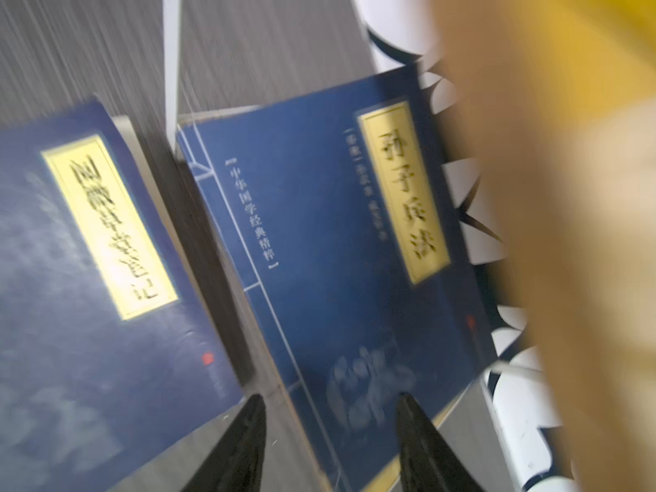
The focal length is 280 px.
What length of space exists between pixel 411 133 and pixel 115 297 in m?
0.190

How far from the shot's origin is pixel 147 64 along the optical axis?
20.1cm

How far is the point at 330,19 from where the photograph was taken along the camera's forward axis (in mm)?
296

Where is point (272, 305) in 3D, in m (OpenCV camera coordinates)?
(-0.026, 0.026, 0.129)

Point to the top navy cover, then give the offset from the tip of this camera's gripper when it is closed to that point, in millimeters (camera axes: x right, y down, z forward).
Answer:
(319, 238), offset (-5, -55, 44)

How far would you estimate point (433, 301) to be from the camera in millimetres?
164

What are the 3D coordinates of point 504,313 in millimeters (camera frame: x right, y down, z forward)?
(222, 80, 339)

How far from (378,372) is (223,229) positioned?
4.14 inches

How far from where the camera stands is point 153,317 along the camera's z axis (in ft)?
0.551

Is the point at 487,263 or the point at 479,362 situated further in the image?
the point at 487,263

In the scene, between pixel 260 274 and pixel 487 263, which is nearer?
pixel 260 274

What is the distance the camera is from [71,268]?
0.154 m

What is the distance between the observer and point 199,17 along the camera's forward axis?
0.224 meters

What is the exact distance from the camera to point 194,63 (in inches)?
8.56

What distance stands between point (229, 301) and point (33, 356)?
0.102 metres

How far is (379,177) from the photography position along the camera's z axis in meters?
0.149

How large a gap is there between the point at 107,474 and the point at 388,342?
0.559ft

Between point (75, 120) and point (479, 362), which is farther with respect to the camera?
point (479, 362)
